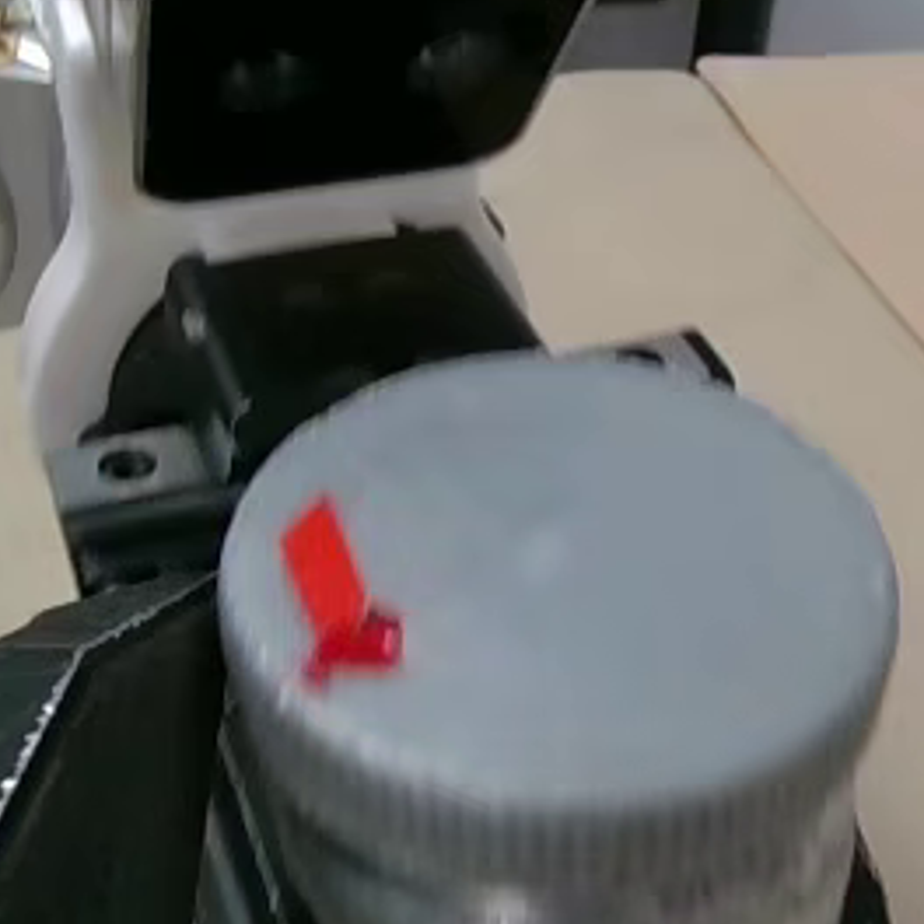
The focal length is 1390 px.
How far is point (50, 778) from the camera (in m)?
0.068
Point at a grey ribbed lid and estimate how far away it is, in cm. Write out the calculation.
Location: (638, 589)
Endpoints: (222, 617), (894, 617)
Size in pixels = 894 − 222 = 672 px
Actual size ≈ 4.4 cm
Distance = focal length × actual size / size in pixels = 1390 × 4.4 / 672 = 9.1 cm
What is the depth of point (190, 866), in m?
0.088
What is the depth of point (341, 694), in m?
0.085
